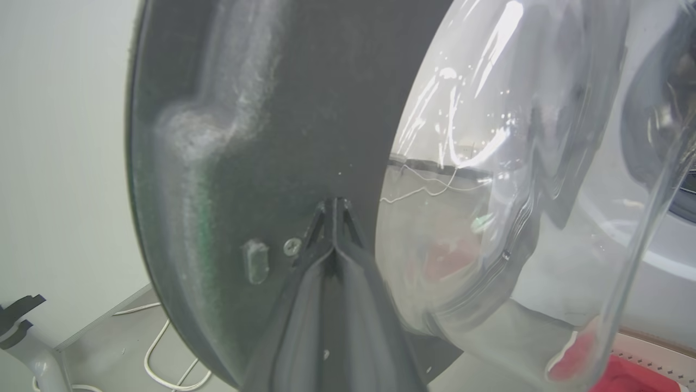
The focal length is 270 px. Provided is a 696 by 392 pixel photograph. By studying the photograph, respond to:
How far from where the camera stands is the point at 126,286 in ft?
2.125

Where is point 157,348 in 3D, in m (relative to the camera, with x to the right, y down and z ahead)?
(-0.443, 0.377, 0.612)

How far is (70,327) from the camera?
0.575 m

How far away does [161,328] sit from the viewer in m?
0.658

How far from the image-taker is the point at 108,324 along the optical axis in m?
0.667

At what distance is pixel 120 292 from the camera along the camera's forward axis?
64.1 centimetres

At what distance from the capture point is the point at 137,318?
2.249 feet

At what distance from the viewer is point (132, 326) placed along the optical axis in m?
0.667

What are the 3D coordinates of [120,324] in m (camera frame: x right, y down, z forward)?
(-0.585, 0.352, 0.671)

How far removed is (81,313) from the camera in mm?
584
